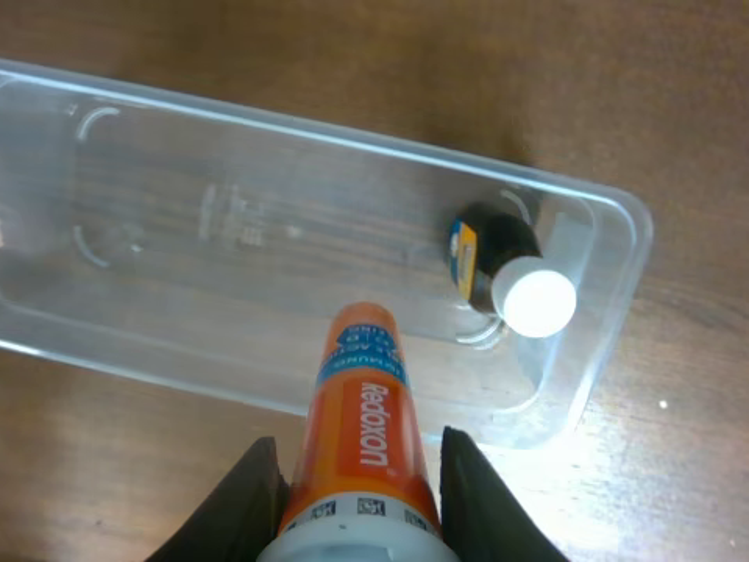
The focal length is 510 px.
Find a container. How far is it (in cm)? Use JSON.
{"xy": [158, 227], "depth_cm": 32.6}
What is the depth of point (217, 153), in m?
0.309
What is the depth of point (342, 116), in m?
0.299
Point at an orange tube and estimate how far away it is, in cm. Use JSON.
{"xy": [362, 465], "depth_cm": 8.1}
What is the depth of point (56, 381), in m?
0.367
